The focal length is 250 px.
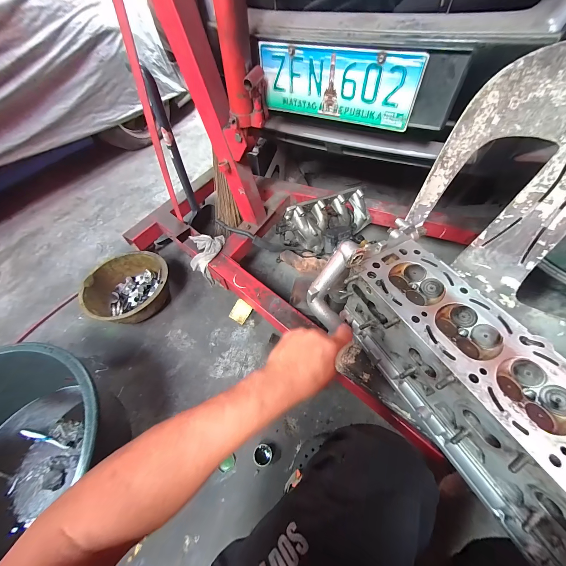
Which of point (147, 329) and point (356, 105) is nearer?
point (356, 105)

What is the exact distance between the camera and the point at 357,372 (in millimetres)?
450

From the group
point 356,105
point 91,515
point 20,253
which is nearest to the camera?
point 91,515

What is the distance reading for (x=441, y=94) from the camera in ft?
1.655

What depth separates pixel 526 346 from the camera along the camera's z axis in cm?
31.9

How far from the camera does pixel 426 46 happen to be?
0.468m

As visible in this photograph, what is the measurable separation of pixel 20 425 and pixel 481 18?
5.328 feet

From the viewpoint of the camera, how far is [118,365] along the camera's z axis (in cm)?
90.7

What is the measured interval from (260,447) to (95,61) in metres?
2.047

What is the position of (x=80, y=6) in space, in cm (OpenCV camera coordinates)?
(-100.5, -137.3, 123.0)

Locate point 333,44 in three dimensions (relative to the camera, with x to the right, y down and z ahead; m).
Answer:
(0.108, -0.512, 0.533)

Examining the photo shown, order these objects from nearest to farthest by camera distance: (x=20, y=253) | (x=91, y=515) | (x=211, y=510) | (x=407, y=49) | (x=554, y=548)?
(x=91, y=515) → (x=554, y=548) → (x=407, y=49) → (x=211, y=510) → (x=20, y=253)

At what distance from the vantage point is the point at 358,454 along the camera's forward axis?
34.9cm

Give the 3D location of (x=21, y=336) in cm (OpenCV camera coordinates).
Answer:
(-107.3, 22.1, 101.7)

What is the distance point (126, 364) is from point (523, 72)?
1.234m

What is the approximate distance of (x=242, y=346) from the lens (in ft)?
3.003

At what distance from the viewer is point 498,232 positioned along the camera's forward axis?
503 mm

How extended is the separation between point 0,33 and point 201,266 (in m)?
1.326

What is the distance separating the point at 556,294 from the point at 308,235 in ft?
2.335

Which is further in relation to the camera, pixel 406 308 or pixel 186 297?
pixel 186 297

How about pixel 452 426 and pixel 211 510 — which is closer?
pixel 452 426

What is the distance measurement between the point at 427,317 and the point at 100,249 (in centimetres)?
147.0

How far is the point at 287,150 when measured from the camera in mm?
1165
